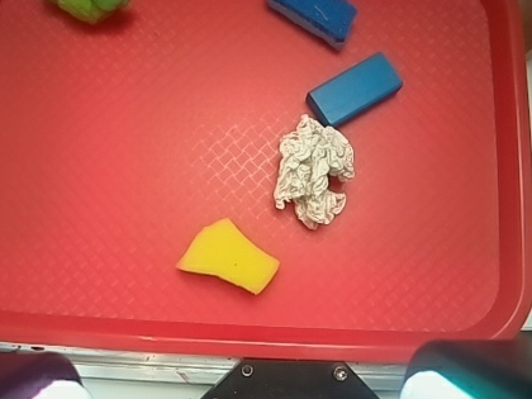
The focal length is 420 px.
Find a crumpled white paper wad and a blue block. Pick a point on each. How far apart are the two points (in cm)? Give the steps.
Crumpled white paper wad: at (313, 169), depth ≈ 26.4 cm
Blue block: at (354, 89), depth ≈ 28.9 cm
Offset in the image plane ≈ 6.9 cm
Depth offset = 28.9 - 26.4 = 2.5 cm
Distance = √(offset in the image plane² + depth offset²) = √(6.9² + 2.5²) = 7.3 cm
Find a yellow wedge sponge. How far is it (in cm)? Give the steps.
Location: (227, 255)
Opposite edges: (195, 238), (267, 286)
Size in the image = √((267 - 195)² + (286 - 238)²) = 87 px
True size ≈ 5.5 cm
Depth = focal length × true size / size in the image = 420 × 5.5 / 87 = 26.6 cm
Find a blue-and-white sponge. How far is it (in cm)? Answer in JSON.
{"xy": [312, 5], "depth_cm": 29.3}
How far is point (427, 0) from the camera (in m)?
0.31
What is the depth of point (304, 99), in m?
0.30
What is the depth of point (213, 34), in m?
0.31
